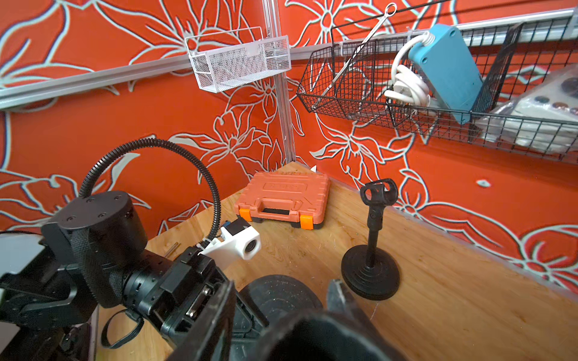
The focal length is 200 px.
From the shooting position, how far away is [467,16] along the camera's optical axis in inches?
13.19

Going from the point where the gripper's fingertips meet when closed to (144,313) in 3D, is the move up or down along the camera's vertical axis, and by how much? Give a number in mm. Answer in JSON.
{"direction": "down", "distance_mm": 61}

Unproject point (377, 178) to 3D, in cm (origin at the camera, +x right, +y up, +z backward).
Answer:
(28.9, -0.6, -61.4)

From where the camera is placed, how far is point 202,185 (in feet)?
2.407

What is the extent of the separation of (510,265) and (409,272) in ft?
0.655

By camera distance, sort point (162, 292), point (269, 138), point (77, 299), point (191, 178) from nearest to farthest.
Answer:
point (162, 292), point (77, 299), point (191, 178), point (269, 138)

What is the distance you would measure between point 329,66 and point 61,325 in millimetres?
687

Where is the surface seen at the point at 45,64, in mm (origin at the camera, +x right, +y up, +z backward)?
(-508, 222, -430)

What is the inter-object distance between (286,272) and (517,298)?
422 millimetres

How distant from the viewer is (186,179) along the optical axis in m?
0.692

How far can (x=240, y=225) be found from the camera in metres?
0.287

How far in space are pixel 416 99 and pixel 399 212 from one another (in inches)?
15.48

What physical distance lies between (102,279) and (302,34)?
2.289 ft

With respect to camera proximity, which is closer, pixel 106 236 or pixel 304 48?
pixel 106 236

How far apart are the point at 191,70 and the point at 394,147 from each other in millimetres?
611

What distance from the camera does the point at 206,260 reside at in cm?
21.5

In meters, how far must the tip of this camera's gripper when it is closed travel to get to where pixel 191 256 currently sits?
0.151

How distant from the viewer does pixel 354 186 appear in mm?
701

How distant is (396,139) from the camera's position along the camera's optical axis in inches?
20.53

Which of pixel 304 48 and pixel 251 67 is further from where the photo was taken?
pixel 304 48

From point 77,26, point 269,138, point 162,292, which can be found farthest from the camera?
point 269,138

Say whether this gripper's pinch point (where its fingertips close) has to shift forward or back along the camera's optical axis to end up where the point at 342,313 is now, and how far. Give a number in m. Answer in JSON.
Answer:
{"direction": "back", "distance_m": 0.021}

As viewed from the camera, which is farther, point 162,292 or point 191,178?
point 191,178

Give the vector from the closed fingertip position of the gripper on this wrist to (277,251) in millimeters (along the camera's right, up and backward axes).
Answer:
(-14, -129, -424)

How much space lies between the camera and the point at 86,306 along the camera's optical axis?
0.719 feet

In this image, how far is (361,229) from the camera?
1.755 feet

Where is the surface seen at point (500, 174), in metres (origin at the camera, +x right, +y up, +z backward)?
(0.417, 0.002, -0.387)
